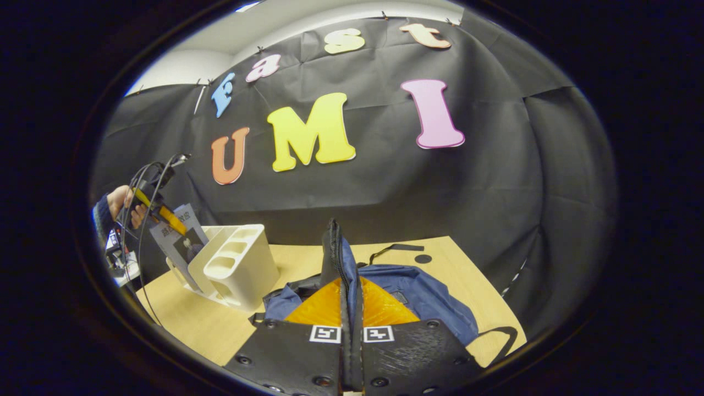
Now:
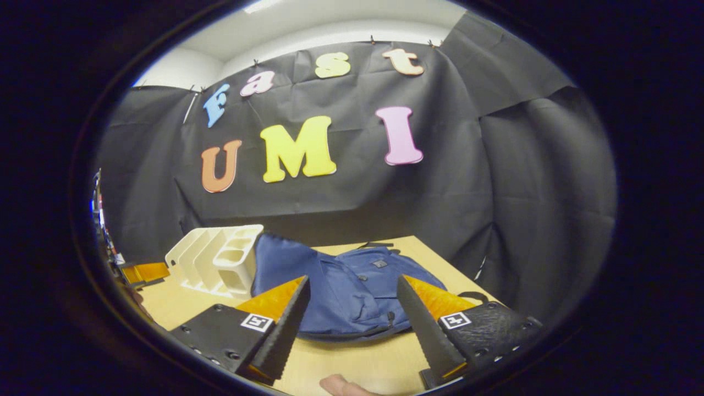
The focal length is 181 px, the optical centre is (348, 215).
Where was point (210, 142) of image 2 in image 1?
[219, 132]
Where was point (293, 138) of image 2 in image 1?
[304, 120]
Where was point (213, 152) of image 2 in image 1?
[222, 142]
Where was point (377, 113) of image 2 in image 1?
[403, 86]
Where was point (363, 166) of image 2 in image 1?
[389, 150]
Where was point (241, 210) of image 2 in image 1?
[251, 204]
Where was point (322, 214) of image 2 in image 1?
[340, 209]
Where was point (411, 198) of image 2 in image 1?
[449, 191]
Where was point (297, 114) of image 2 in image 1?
[307, 94]
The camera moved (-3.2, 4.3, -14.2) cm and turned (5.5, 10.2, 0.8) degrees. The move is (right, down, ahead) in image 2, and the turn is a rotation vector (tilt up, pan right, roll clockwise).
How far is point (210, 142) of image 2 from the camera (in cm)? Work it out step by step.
Same point in image 1: (219, 132)
Lens distortion: too large to triangulate
Estimated depth ≈ 78.6 cm
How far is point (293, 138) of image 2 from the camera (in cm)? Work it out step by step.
Same point in image 1: (304, 120)
Lens distortion: too large to triangulate
Estimated depth ≈ 75.2 cm
